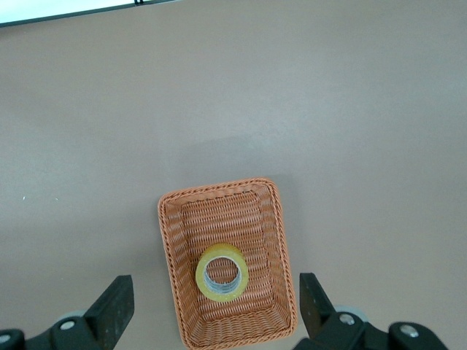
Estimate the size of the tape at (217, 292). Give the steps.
Real size ≈ 11.9 cm
Edge pixels: (222, 243), (222, 301)
Size in the image = 301 - 243 = 58 px
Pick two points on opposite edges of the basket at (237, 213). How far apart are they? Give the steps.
Real size ≈ 24.4 cm
Edge pixels: (169, 274), (287, 255)
Size in the image = sqrt((287 - 169)^2 + (274 - 255)^2) = 120 px
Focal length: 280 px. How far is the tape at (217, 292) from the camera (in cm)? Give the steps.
Depth = focal length * real size / size in the image = 280 * 11.9 / 58 = 57.4 cm
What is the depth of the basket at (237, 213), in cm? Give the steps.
Depth = focal length * real size / size in the image = 280 * 24.4 / 120 = 56.9 cm
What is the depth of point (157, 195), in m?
0.617
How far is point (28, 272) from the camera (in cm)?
61.9
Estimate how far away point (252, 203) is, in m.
0.617
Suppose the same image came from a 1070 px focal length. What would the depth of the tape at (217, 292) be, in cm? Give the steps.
Depth = focal length * real size / size in the image = 1070 * 11.9 / 58 = 219.5 cm
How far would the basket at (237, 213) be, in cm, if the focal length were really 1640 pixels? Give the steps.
Depth = focal length * real size / size in the image = 1640 * 24.4 / 120 = 333.5 cm
